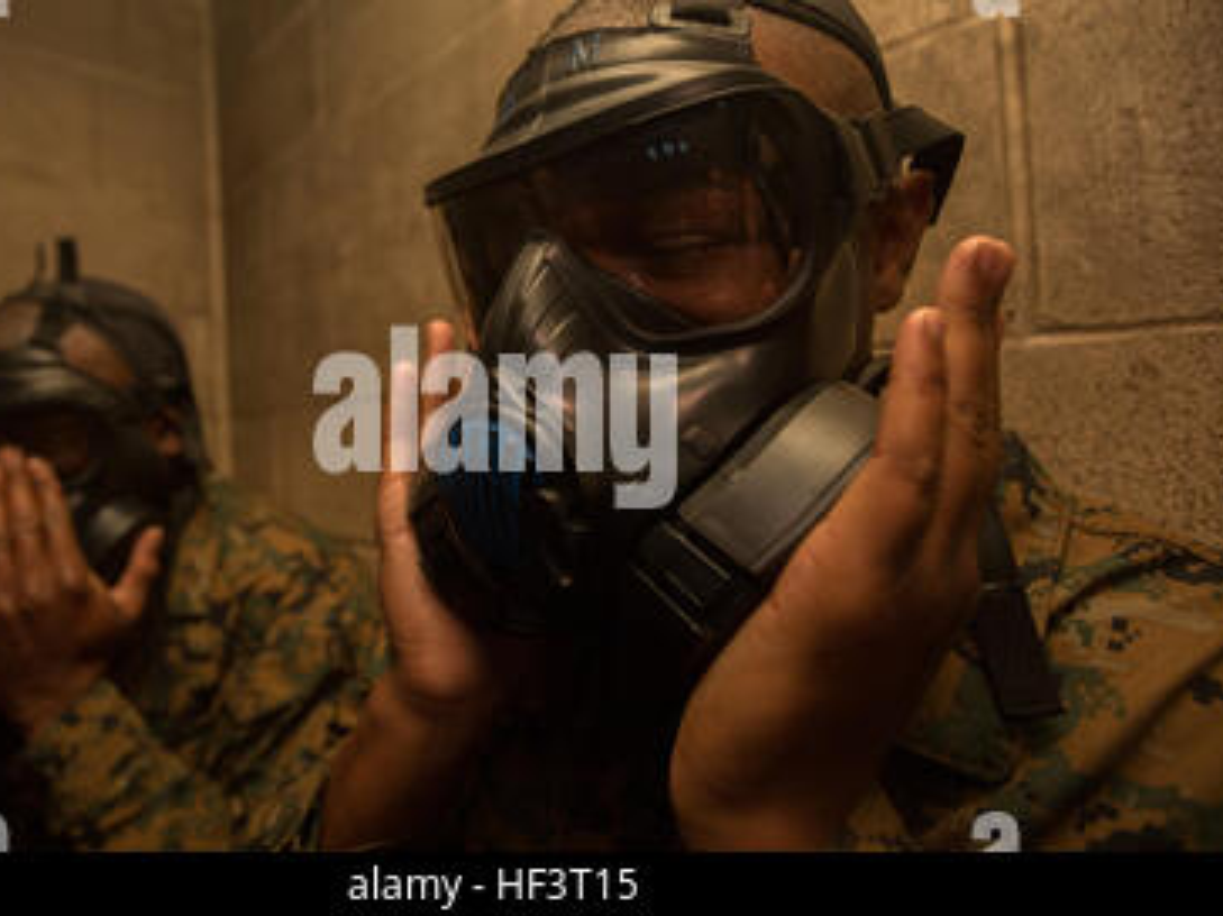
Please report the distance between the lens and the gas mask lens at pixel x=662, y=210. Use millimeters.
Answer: 304 mm
